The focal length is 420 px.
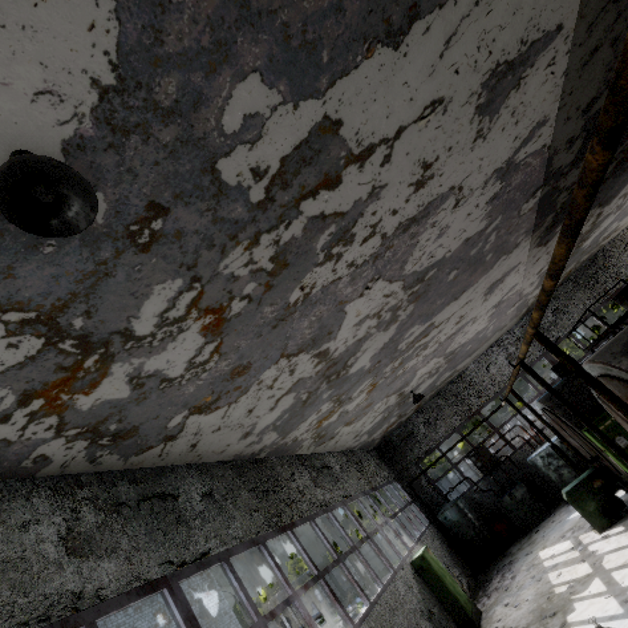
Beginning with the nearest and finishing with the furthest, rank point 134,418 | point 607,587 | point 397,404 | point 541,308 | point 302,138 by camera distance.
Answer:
point 302,138 < point 541,308 < point 134,418 < point 607,587 < point 397,404

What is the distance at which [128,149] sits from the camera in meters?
3.30

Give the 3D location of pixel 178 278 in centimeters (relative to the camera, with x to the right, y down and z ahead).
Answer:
(-144, -36, 452)

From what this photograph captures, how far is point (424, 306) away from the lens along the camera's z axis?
10238mm

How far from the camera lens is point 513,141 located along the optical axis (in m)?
7.20

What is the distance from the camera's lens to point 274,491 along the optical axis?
978cm

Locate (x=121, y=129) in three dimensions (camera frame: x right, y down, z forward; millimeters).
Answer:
(-1395, -1315, 3173)

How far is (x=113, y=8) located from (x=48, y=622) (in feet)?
17.7

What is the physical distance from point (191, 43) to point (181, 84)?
269 mm

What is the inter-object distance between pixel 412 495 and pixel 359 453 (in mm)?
4019

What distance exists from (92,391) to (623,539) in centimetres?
1271

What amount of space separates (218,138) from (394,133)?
2338 millimetres

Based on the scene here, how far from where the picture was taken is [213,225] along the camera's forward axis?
4333 millimetres

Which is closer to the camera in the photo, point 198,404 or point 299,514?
point 198,404

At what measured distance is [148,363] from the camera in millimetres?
5153

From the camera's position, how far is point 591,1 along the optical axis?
5.88 m

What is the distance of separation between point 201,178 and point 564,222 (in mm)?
2932

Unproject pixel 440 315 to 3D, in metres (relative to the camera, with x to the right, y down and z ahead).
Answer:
(3.40, 0.09, 11.63)

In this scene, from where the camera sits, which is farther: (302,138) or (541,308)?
(541,308)

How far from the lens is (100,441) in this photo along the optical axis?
18.5 ft

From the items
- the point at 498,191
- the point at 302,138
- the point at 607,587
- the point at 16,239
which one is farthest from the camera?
the point at 607,587

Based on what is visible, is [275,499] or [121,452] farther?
[275,499]

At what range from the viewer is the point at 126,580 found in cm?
507
